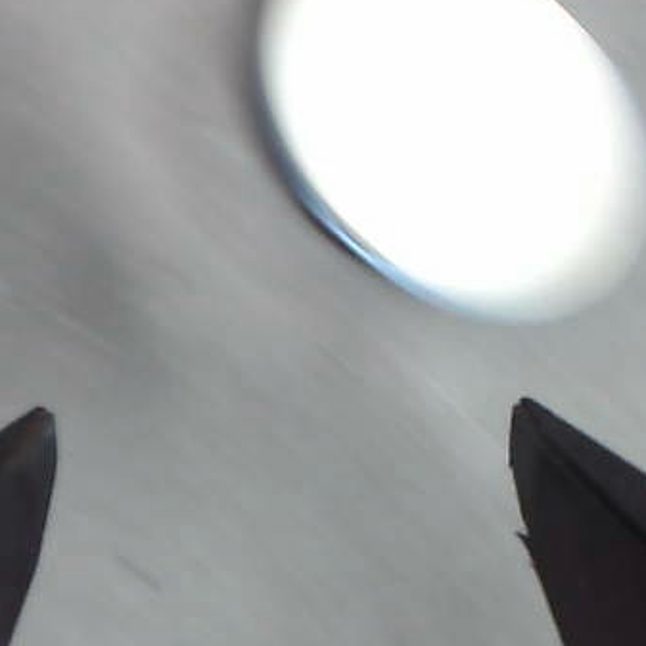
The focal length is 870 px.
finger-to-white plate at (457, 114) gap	14.1 in.
